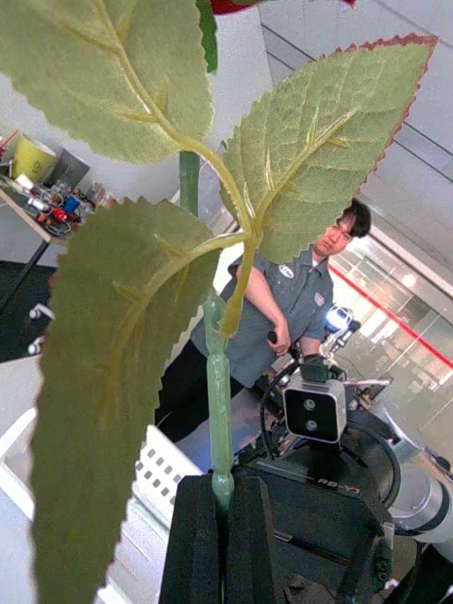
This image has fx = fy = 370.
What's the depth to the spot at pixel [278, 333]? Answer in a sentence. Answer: The spot at pixel [278, 333] appears at a camera distance of 1.59 m.
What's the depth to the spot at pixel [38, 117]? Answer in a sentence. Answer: The spot at pixel [38, 117] appears at a camera distance of 2.19 m.
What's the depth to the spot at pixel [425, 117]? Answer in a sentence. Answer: The spot at pixel [425, 117] appears at a camera distance of 2.71 m.
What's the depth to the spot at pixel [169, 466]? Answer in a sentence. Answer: The spot at pixel [169, 466] appears at a camera distance of 0.78 m.
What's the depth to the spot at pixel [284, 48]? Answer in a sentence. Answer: The spot at pixel [284, 48] appears at a camera distance of 3.21 m.
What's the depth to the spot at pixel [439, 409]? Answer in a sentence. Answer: The spot at pixel [439, 409] appears at a camera distance of 4.95 m.
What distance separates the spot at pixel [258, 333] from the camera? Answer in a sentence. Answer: By my estimate, the spot at pixel [258, 333] is 1.65 m from the camera.
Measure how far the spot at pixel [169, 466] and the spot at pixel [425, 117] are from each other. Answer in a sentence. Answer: The estimated distance from the spot at pixel [425, 117] to the spot at pixel [169, 466] is 3.04 m.
